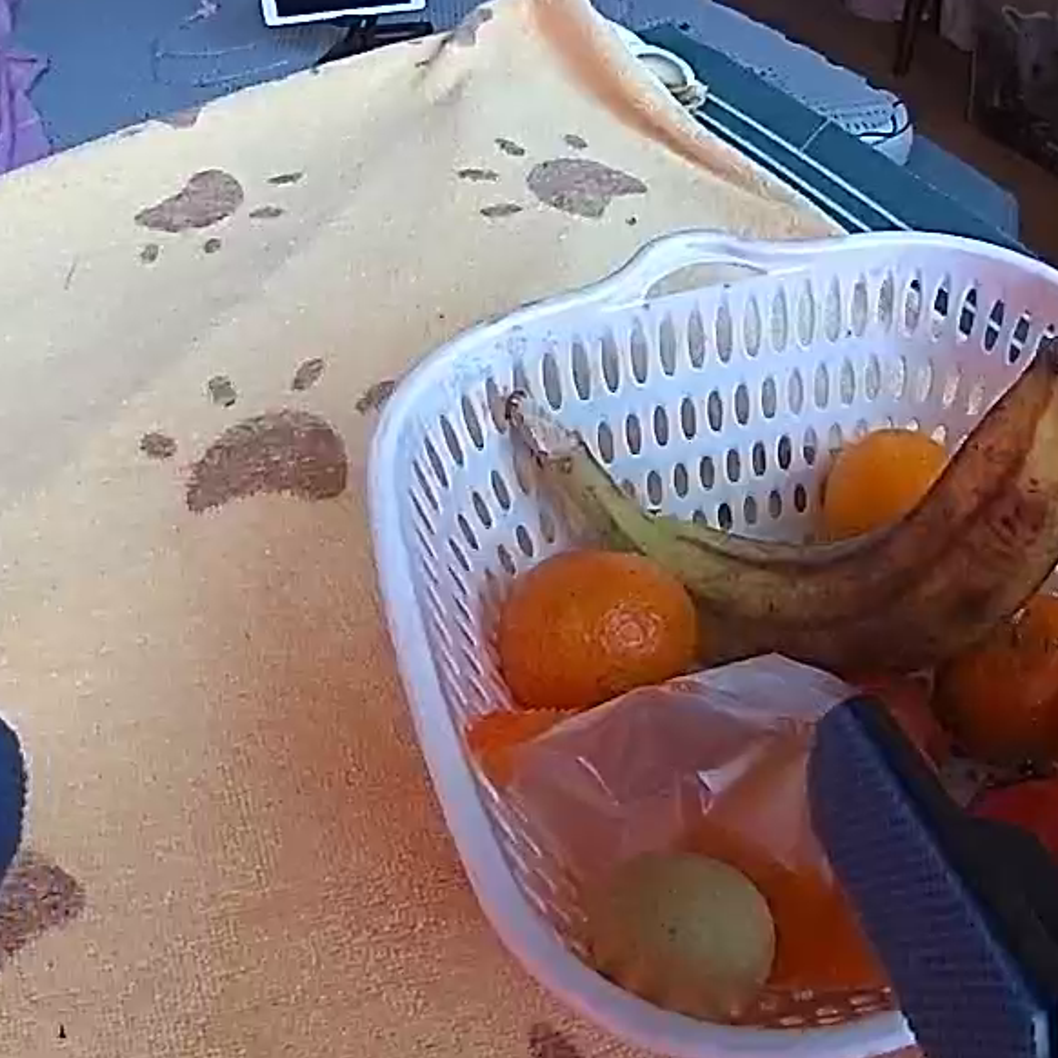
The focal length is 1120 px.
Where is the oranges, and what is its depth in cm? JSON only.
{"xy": [597, 628], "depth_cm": 20.9}
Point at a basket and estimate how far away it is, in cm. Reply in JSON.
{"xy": [789, 317], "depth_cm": 24.6}
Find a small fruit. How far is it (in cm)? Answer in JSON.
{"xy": [686, 928], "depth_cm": 14.4}
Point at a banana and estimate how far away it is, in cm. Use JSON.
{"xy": [862, 564], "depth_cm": 20.5}
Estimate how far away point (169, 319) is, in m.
0.38
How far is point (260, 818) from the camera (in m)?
0.23
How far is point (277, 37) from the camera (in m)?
1.66
